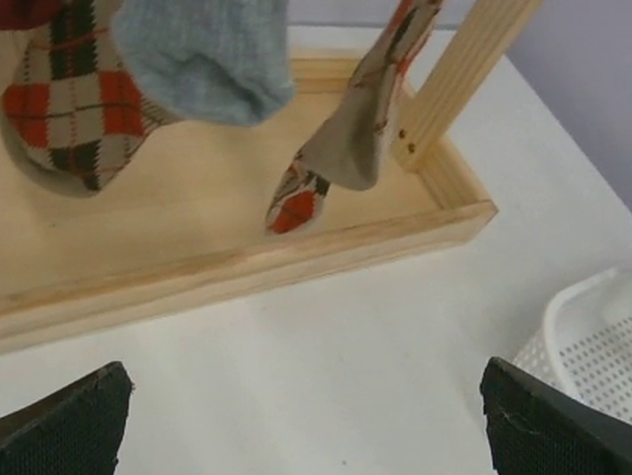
Listing the thin argyle sock at (x=352, y=144) and the grey sock at (x=211, y=25) by position from left to right, someone accidentally reversed the order. Which ended up first, the thin argyle sock at (x=352, y=144) or the grey sock at (x=211, y=25)?
Answer:
the thin argyle sock
If a tracker's offset is estimated x minus true x (rightward positive), and it put the estimate on the grey sock at (x=211, y=25) when the truth was the thin argyle sock at (x=352, y=144), is the offset positive or negative?
Answer:
negative
